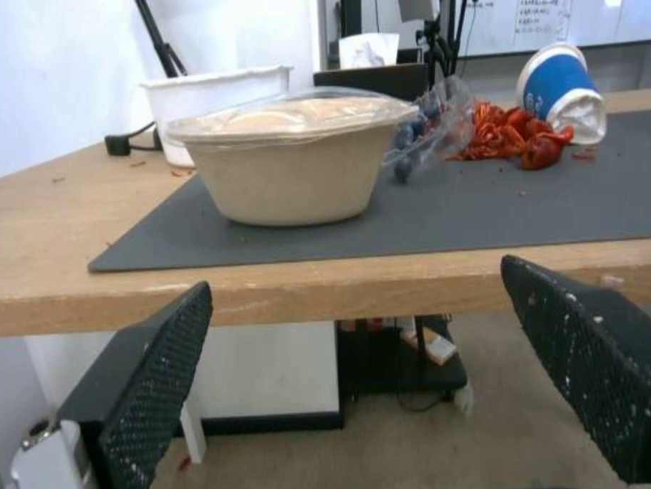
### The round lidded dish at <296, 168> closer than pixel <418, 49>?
yes

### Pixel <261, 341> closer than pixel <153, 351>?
no

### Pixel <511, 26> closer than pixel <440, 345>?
no

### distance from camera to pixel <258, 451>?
It's roughly 42.6 inches from the lens.

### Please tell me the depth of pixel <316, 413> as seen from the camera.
Approximately 44.1 inches.

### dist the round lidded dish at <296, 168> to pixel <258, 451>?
39.4 inches

